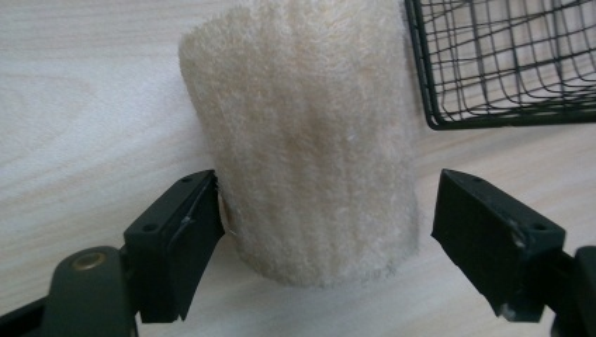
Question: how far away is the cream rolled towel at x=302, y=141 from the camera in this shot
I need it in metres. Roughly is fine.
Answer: 0.07m, roughly.

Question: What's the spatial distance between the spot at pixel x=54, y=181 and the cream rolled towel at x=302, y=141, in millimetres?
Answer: Roughly 97mm in a straight line.

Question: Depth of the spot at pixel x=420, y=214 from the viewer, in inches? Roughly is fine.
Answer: It's about 6in away.

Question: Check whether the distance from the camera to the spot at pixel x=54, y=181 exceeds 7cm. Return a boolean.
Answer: True

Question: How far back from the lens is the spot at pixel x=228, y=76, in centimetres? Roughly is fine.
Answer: Its depth is about 7cm.

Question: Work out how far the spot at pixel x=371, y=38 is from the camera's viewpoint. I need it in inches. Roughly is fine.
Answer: Somewhere near 3in.

